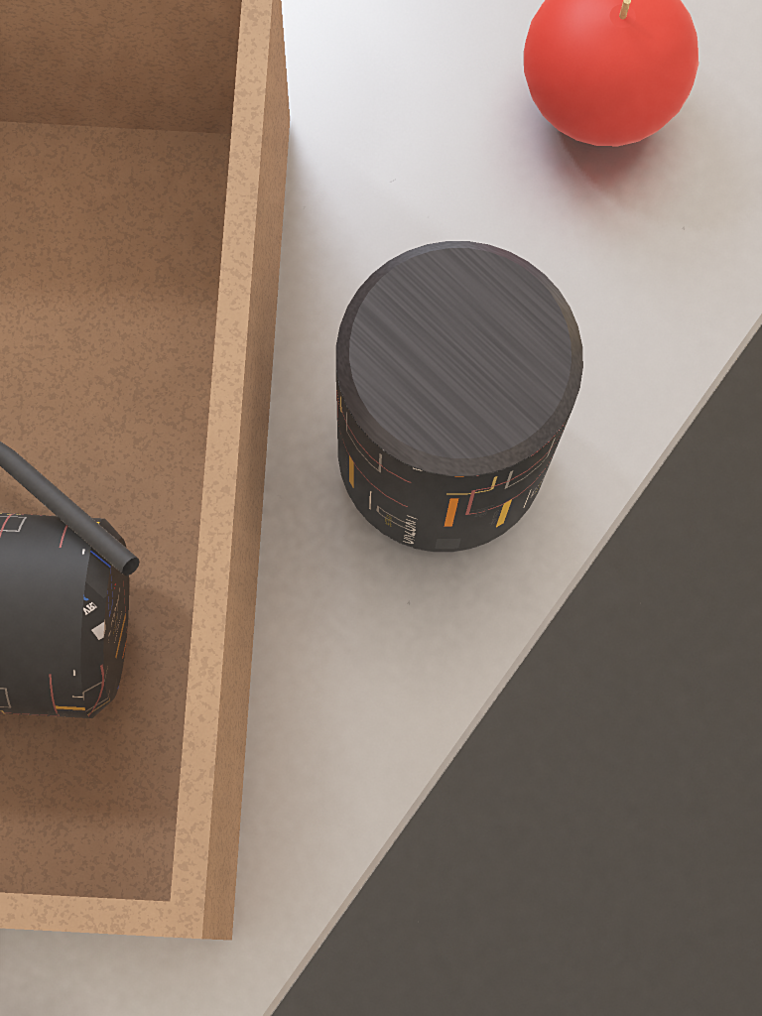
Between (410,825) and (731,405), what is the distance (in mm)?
459

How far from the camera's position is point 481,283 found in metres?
0.517

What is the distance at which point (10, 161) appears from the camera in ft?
2.100

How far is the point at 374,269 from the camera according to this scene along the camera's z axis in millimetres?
635

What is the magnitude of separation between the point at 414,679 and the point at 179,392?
0.133 m

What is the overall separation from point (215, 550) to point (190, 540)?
12.2 cm

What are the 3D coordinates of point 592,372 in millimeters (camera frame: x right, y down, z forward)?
(77, -49, 627)

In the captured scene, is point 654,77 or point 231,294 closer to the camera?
point 231,294

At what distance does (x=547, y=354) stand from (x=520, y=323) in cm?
1.2

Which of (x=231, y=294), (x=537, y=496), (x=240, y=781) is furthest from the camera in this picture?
(x=537, y=496)

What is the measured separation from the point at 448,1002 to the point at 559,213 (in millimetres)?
896

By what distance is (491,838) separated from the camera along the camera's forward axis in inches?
55.67

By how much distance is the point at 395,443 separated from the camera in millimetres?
506

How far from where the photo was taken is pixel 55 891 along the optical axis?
576 millimetres

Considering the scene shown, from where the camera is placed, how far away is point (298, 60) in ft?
2.151

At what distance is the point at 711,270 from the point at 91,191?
23.1cm

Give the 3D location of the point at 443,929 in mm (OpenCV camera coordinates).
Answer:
(50, 340, 1396)

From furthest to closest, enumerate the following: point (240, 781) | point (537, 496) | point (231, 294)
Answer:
point (537, 496) > point (240, 781) > point (231, 294)

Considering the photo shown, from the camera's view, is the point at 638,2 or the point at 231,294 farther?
the point at 638,2

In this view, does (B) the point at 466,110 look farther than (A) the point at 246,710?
Yes

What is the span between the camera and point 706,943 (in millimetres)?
1397

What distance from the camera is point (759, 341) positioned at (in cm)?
152.4

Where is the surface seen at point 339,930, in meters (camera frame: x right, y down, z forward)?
(-0.033, 0.341, 1.394)
